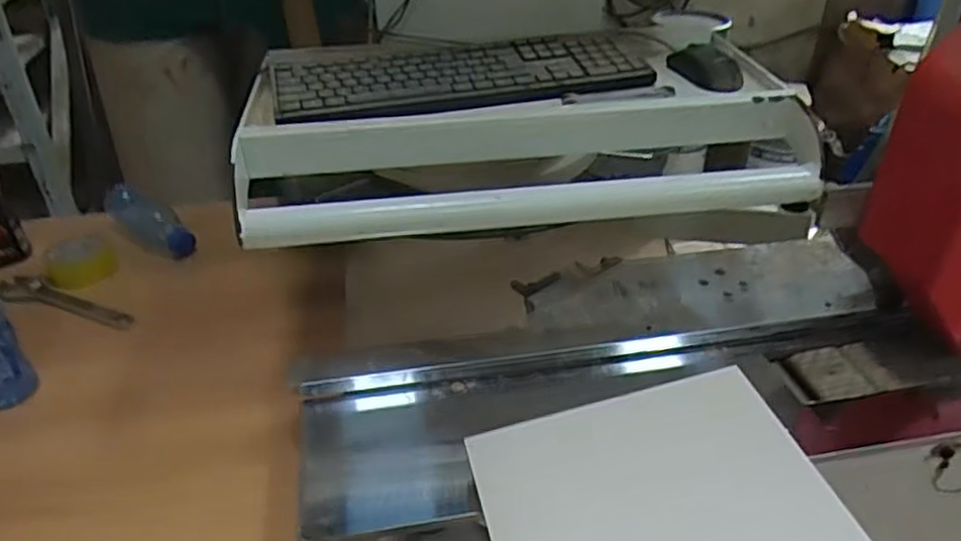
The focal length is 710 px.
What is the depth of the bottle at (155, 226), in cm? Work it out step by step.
Endpoints: (104, 200), (196, 247)
Real span ~ 16.9 cm
Apparent span = sqrt((196 - 104)**2 + (247 - 200)**2) = 103 px
Depth = focal length * real span / apparent span = 710 * 16.9 / 103 = 116.5 cm
